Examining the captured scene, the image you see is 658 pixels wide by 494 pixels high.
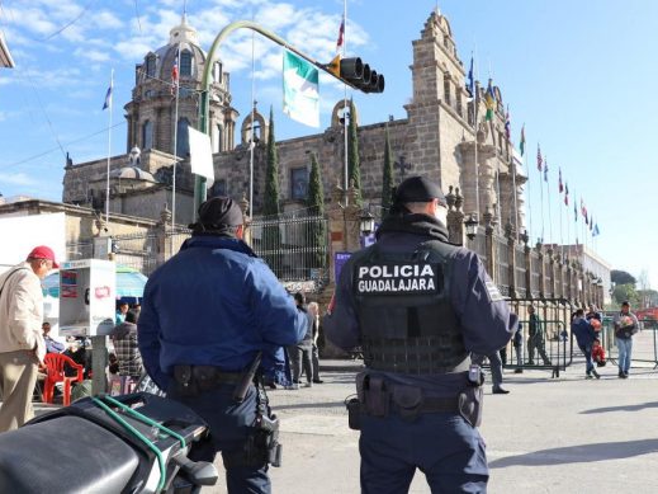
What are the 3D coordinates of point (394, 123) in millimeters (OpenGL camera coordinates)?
(3427, 6385, -32611)

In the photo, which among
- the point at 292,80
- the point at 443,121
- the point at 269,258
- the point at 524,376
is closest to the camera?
the point at 292,80

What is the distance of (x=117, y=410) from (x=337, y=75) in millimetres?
9959

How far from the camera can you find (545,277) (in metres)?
30.4

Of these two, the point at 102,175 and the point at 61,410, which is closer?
the point at 61,410

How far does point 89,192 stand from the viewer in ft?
149

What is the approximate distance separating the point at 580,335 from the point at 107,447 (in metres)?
14.6

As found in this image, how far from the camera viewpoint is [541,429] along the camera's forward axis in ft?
24.8

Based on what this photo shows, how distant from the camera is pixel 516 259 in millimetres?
25269

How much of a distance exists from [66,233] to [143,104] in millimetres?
24593

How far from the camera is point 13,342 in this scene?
574 cm

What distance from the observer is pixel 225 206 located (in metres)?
3.61

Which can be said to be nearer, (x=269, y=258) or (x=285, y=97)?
(x=285, y=97)

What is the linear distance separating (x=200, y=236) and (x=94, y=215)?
1166 inches

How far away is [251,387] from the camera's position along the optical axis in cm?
330

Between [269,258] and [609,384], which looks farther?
[269,258]

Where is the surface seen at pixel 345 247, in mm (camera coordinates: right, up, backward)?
(494, 1, -18744)

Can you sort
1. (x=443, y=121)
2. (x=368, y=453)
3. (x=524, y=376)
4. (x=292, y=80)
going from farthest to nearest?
(x=443, y=121)
(x=524, y=376)
(x=292, y=80)
(x=368, y=453)

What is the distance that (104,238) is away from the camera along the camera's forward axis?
23940 millimetres

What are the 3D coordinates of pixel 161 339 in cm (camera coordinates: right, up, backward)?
(-92, -51, -351)

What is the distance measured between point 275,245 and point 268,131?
1583 cm

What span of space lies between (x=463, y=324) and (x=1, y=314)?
4498 millimetres

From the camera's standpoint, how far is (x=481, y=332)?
9.65 ft
